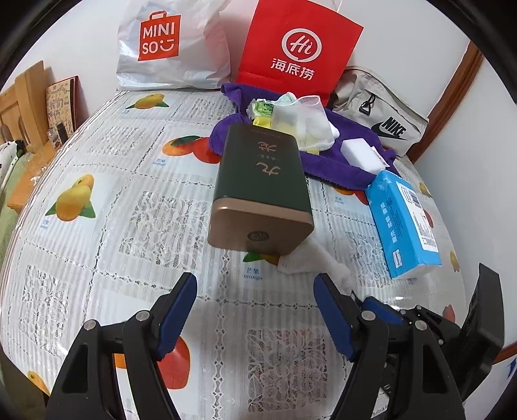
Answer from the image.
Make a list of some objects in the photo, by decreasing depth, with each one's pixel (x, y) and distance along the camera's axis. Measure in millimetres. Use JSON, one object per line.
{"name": "white Nike bag", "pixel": [363, 98], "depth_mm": 377}
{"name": "green snack packet", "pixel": [259, 107], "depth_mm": 301}
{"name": "purple towel", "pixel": [330, 165], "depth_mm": 246}
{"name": "white cloth", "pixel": [310, 256], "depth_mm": 197}
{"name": "blue carton box", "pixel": [410, 249], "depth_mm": 188}
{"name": "dark green tin box", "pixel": [261, 204], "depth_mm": 142}

